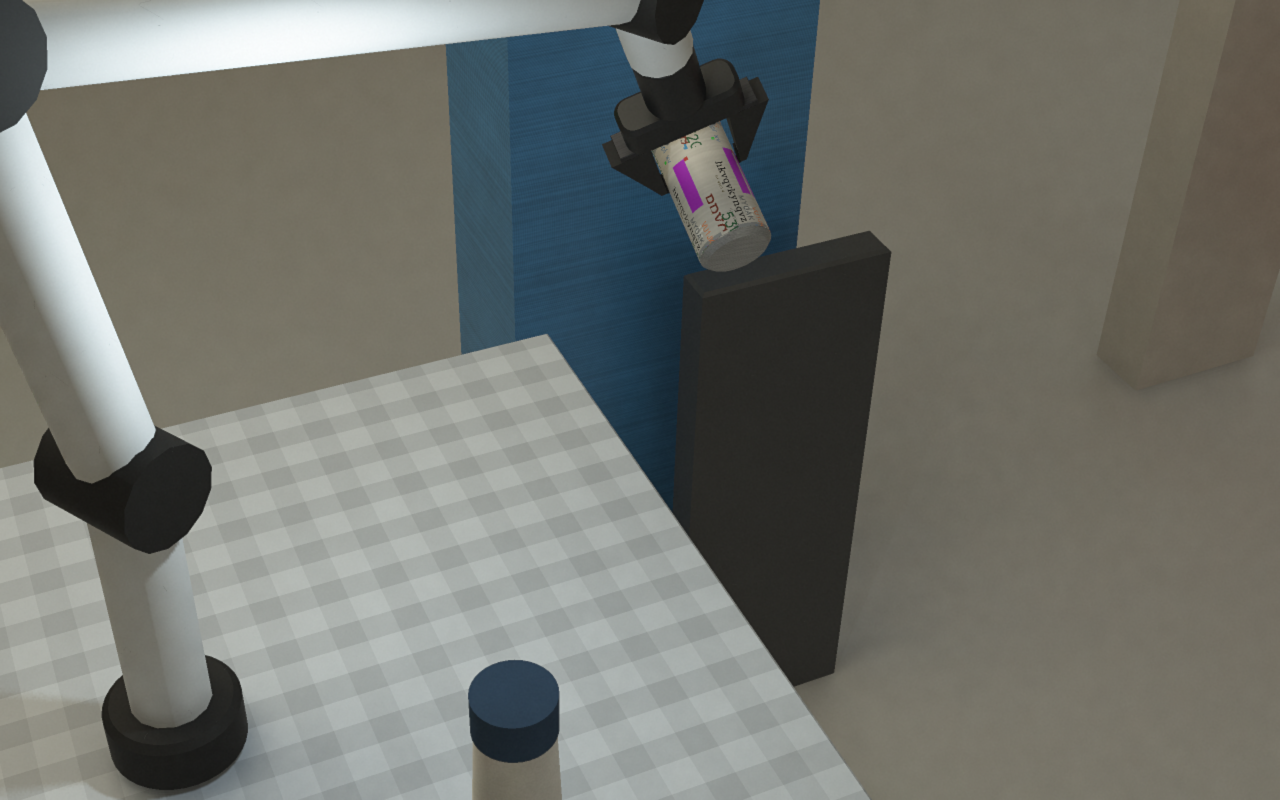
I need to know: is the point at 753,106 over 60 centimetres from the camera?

yes

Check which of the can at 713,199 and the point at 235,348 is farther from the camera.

point at 235,348

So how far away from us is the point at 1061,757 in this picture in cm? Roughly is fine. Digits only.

216

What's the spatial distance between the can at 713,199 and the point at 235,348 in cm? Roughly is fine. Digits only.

175

